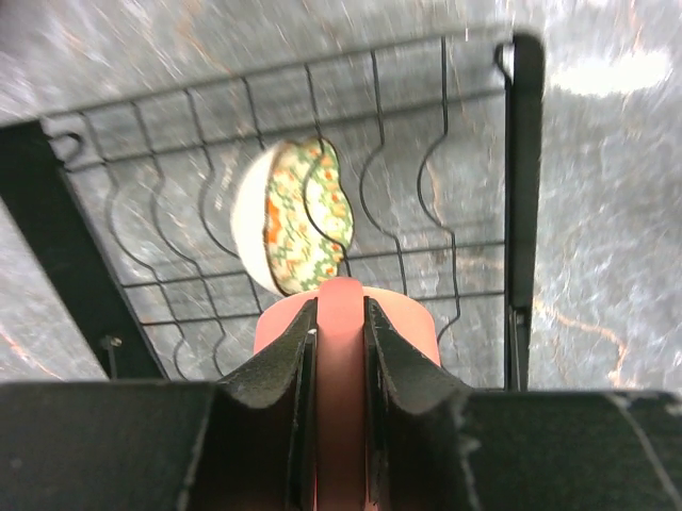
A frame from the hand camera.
What's the distance to the point at column 524, row 315 from the camera position?
Answer:
9 inches.
At what distance from the camera does the point at column 561, row 256 appear?
Answer:
11 inches.
The point at column 44, row 200 or the point at column 110, row 416, farther from camera?
Answer:
The point at column 44, row 200.
Who is nearer to the camera, the point at column 297, row 237 or the point at column 98, row 377?
Answer:
The point at column 297, row 237.
Roughly how far is the point at column 75, row 320 from the point at column 98, row 377 in the actual scene?
Answer:
6 inches.
Range to the point at column 75, row 320?
Answer:
11 inches.
